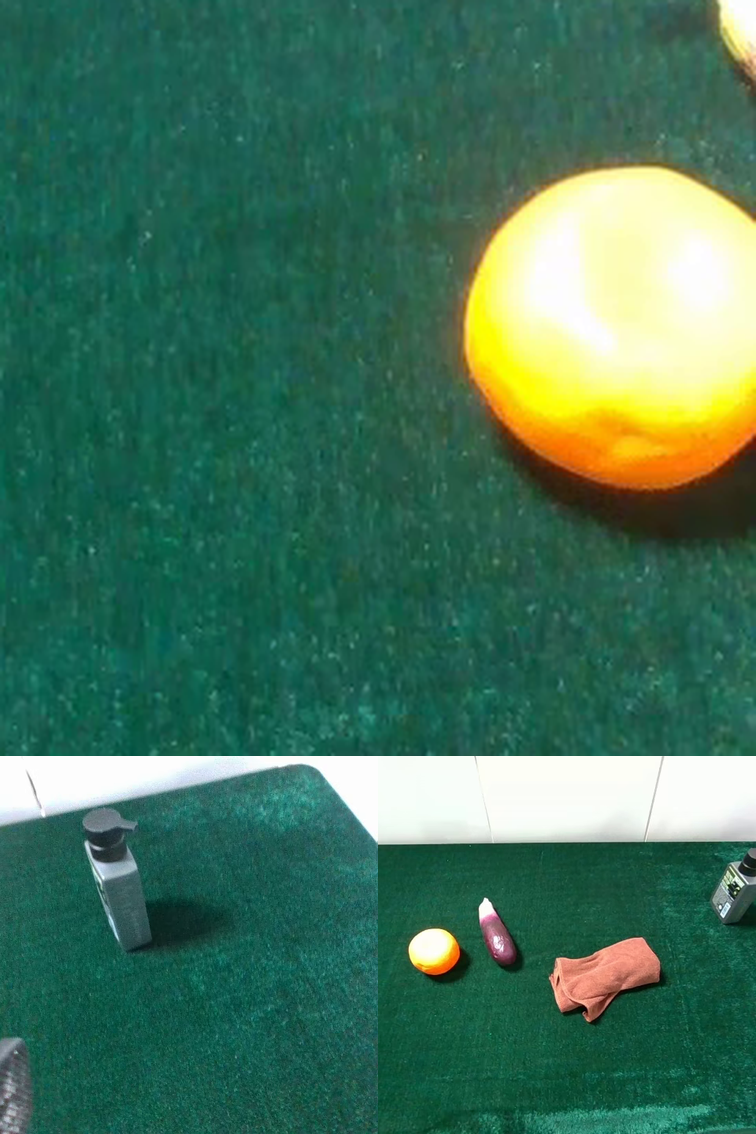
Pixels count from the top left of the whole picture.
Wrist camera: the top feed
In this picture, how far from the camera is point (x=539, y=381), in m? 0.313 metres
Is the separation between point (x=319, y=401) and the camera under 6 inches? No
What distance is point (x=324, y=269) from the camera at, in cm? 36.6 centimetres
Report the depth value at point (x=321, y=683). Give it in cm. 31.6 centimetres
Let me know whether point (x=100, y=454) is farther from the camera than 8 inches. Yes
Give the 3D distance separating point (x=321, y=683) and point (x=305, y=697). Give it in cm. 0.4 centimetres
